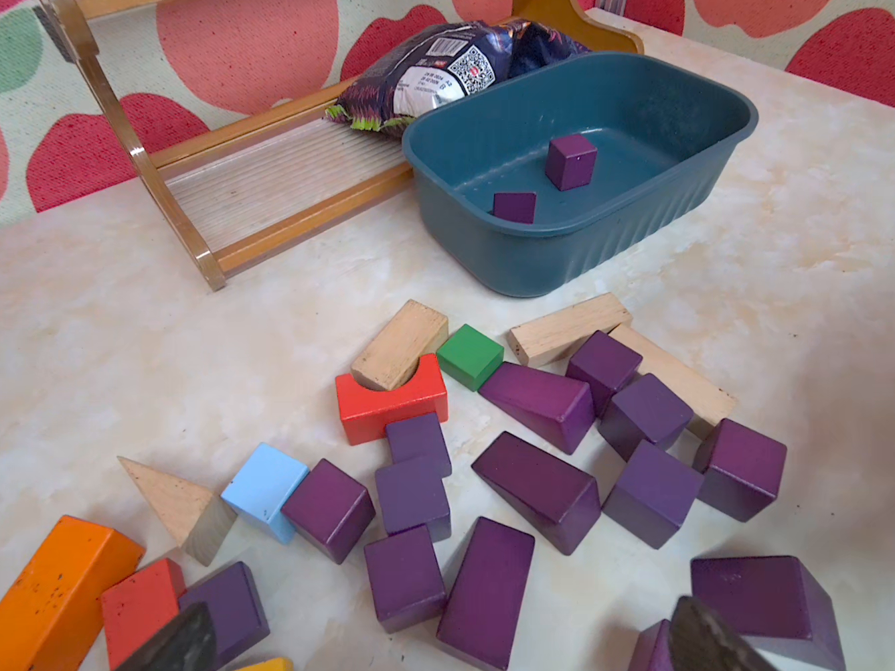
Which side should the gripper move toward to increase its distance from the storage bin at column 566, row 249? left
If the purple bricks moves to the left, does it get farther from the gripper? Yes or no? no
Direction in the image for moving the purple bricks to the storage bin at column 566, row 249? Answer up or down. up
